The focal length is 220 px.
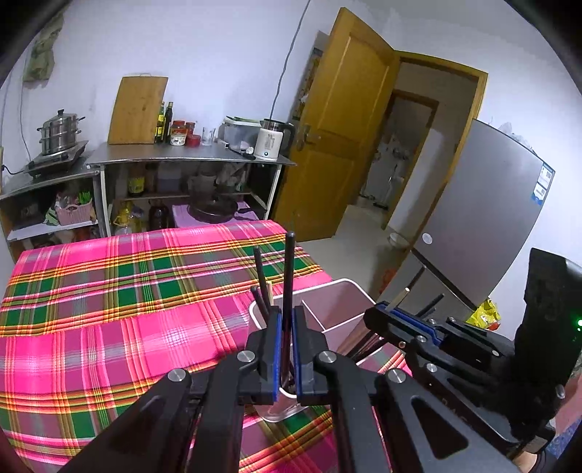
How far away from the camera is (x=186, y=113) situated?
44.21 inches

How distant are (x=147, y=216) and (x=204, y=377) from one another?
1615mm

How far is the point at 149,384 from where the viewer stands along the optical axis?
8.40 inches

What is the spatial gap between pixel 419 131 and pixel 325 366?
3.649 m

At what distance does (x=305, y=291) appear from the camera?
0.249 m

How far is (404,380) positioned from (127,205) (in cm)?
160.5

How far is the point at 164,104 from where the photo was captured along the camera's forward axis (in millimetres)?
999

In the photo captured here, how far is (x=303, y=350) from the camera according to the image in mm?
83

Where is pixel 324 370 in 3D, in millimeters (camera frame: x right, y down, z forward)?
(13, 42, 73)

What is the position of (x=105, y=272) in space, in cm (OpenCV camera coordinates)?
(-35.3, 3.4, 32.4)

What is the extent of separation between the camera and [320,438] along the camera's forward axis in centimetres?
22.0

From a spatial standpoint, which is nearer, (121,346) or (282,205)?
(121,346)

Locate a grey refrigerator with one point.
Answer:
(483, 218)

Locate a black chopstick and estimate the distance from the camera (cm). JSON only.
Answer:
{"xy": [288, 276], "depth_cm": 10.9}

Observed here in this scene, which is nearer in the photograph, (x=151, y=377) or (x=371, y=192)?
(x=151, y=377)

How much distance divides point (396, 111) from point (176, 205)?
3.422 meters

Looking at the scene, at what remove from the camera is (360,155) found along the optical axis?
68.77 inches

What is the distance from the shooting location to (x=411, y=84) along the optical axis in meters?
2.064

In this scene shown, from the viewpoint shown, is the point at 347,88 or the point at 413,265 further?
the point at 347,88
